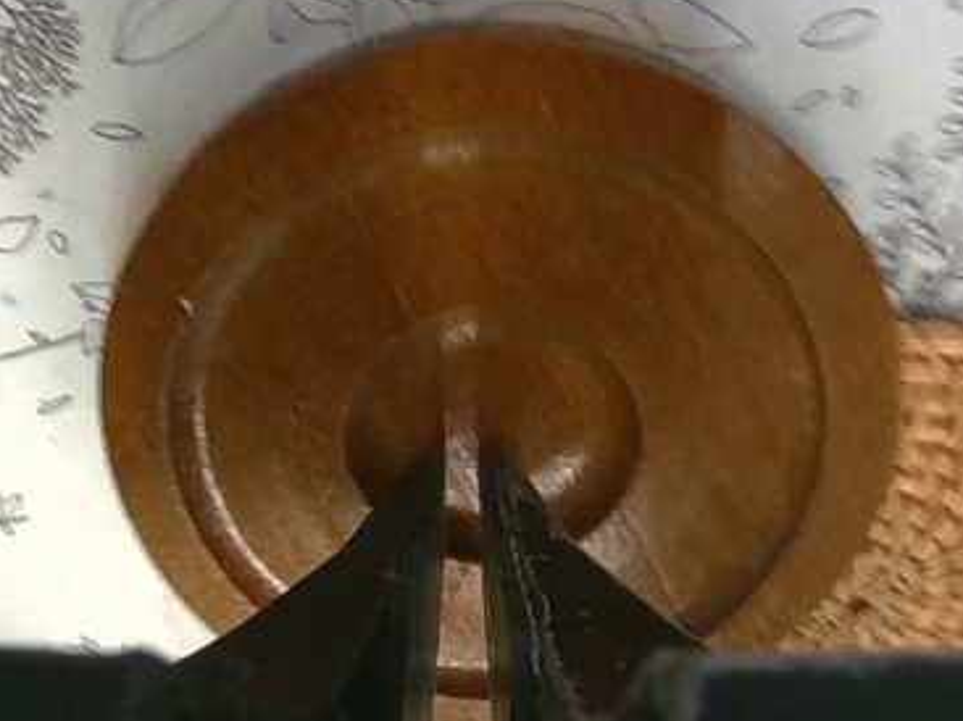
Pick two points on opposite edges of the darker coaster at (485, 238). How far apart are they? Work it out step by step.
Real span ≈ 10.4 cm
Opposite edges: (108, 317), (899, 345)
Span in the image = sqrt((899 - 108)^2 + (345 - 317)^2) = 791 px
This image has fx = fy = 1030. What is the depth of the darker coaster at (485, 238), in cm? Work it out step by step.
Distance = focal length * real span / span in the image = 1030 * 10.4 / 791 = 13.5 cm
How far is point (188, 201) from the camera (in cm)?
12.8
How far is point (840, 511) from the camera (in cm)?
14.4
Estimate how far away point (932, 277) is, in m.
0.147
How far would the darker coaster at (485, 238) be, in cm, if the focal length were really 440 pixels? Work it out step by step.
Distance = focal length * real span / span in the image = 440 * 10.4 / 791 = 5.8 cm
